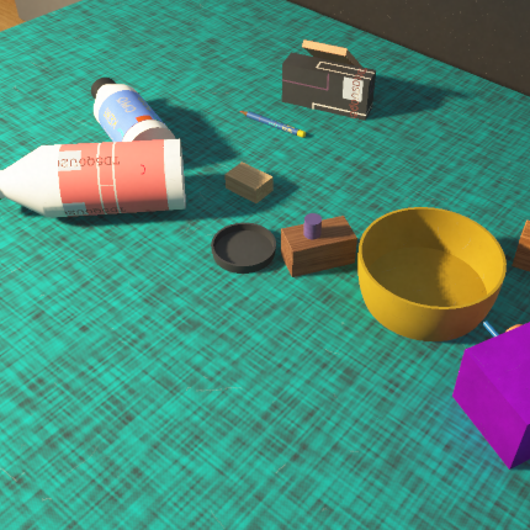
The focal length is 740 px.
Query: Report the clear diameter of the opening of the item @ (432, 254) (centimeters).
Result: roughly 12 centimeters
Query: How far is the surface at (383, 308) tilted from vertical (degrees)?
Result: roughly 7°
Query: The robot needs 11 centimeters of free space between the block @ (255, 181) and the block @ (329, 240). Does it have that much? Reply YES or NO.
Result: NO
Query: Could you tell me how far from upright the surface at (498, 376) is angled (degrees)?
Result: roughly 89°
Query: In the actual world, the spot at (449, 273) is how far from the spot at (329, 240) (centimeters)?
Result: roughly 11 centimeters
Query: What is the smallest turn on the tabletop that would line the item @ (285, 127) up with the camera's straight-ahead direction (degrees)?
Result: roughly 57°
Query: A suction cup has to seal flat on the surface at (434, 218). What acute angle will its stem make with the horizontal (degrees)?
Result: roughly 2°
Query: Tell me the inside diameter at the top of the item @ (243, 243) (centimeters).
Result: roughly 6 centimeters
